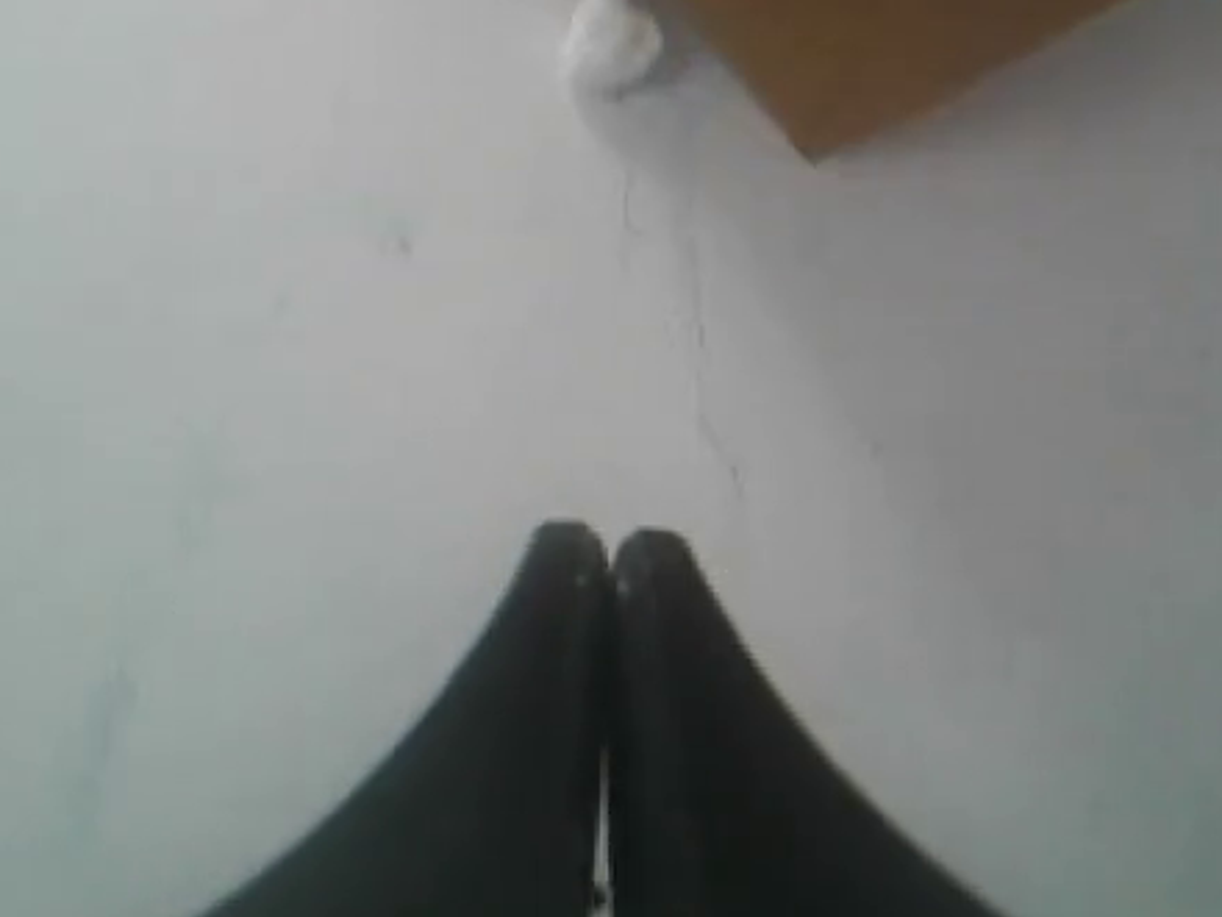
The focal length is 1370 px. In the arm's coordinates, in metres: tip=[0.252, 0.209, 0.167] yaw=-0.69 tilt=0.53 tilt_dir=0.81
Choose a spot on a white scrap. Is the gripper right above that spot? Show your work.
White scrap: at (612, 37)
Going straight down, the gripper lands at: (538, 584)
Gap right in the picture ≈ 0.012 m
Gap up in the picture ≈ 0.112 m
Picture right, in the arm's axes = (cos(yaw), sin(yaw)) = (cos(-0.69), sin(-0.69)) = (0.771, -0.637)
Picture up, in the arm's axes = (-sin(yaw), cos(yaw)) = (0.637, 0.771)
Move = gap right × picture right + gap up × picture up = 0.012 × (0.771, -0.637) + 0.112 × (0.637, 0.771) = (0.081, 0.079) m
New position = tip + move = (0.252, 0.209) + (0.081, 0.079) = (0.333, 0.288) m
Length of the move = √(0.081² + 0.079²) = 0.113 m
Lined up (within 0.02 m)? 0.113 ≥ 0.02, so no
